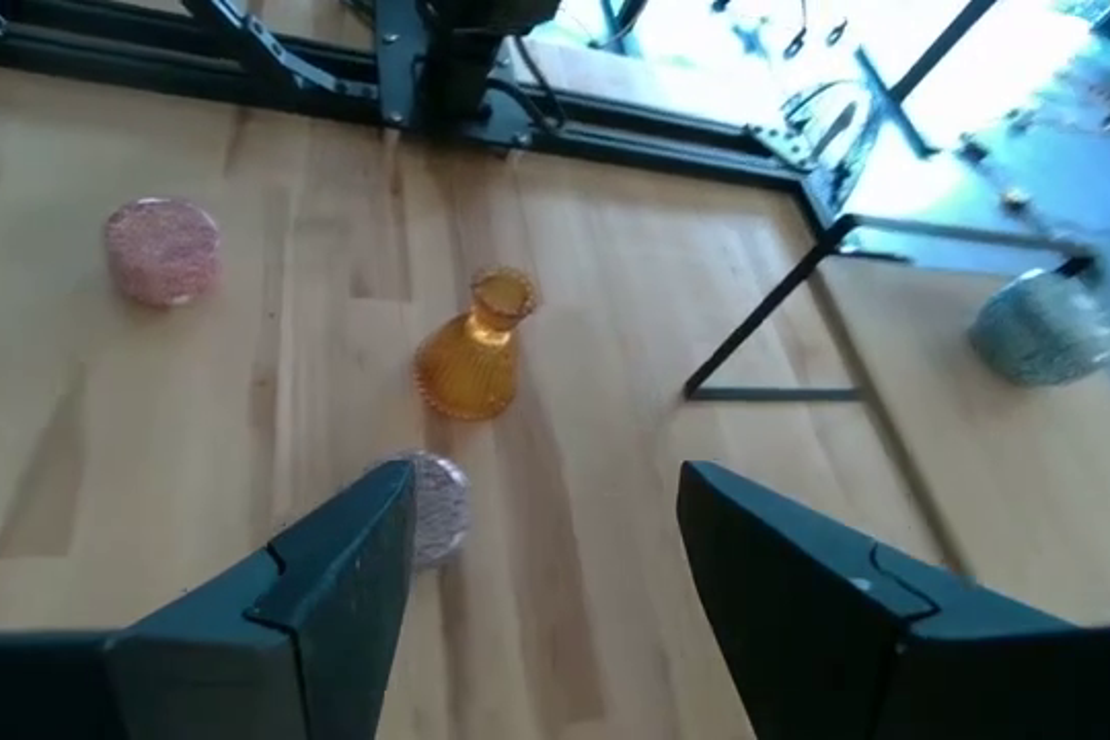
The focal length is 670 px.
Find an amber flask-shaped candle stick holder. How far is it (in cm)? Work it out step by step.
Location: (467, 373)
Edges: (437, 331), (516, 351)
Size in pixels = sqrt((516 - 437)**2 + (351 - 331)**2) = 81 px
True size ~ 5.2 cm
Depth = focal length * true size / size in pixels = 670 * 5.2 / 81 = 43.0 cm
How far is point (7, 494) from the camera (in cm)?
32.5
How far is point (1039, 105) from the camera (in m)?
3.20
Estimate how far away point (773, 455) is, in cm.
48.8
